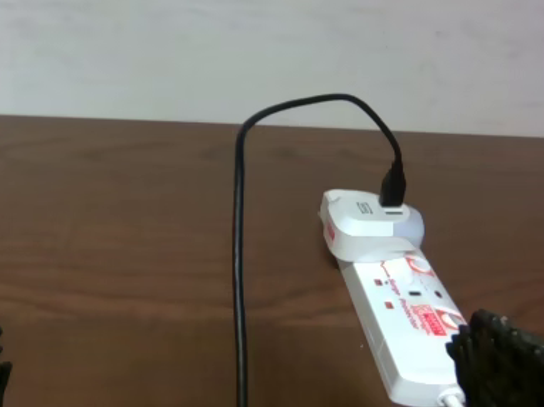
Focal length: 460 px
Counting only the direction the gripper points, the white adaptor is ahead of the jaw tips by 0.165 m.
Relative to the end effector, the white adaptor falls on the right.
